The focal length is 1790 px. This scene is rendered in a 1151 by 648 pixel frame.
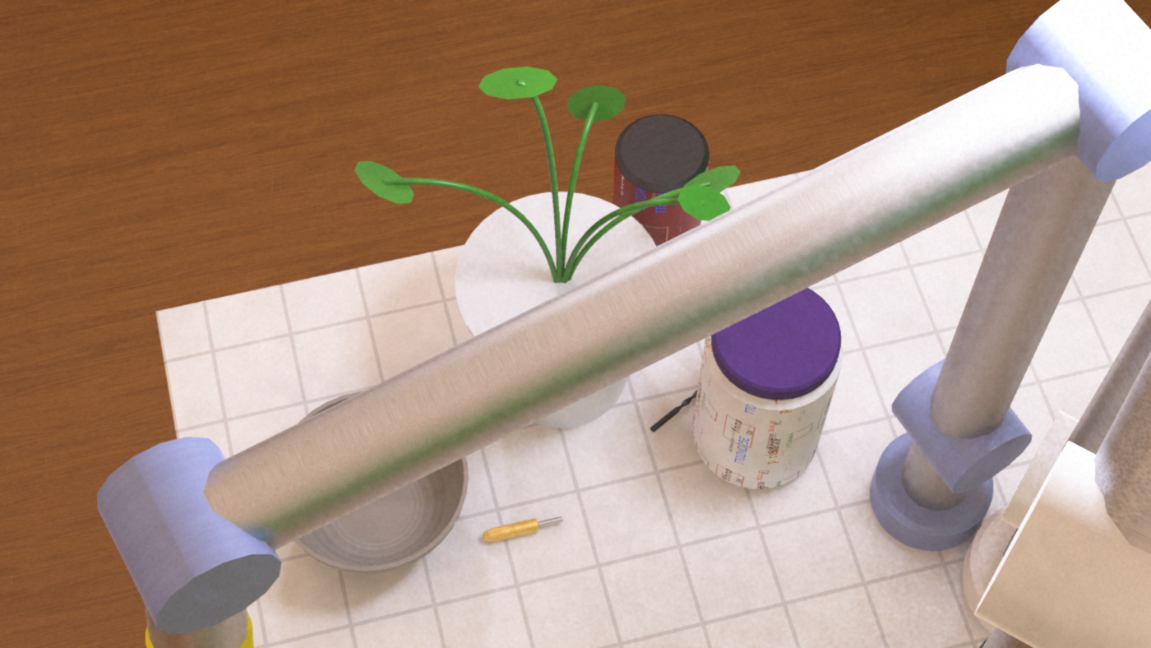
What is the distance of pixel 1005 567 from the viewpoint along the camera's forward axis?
0.65 m

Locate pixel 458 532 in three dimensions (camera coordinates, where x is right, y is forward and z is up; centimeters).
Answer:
(-8.1, 123.5, -14.4)

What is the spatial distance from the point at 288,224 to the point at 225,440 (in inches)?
44.66

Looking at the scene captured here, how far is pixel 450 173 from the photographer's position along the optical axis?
2413mm

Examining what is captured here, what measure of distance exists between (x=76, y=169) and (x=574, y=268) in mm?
1419

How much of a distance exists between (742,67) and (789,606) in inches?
55.35

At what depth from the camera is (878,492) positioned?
1.22 meters

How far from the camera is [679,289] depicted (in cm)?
79.4

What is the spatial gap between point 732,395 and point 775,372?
3.3 cm

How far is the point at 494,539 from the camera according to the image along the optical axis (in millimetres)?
1225

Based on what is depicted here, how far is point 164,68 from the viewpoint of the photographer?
2.49 m

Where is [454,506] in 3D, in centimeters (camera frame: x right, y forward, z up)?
(-8.2, 121.2, -12.3)

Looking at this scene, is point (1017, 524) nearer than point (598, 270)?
Yes

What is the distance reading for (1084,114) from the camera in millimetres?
793

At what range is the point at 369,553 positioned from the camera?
122.1cm

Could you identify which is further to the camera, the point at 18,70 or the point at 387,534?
the point at 18,70

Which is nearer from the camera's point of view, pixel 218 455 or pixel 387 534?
pixel 218 455
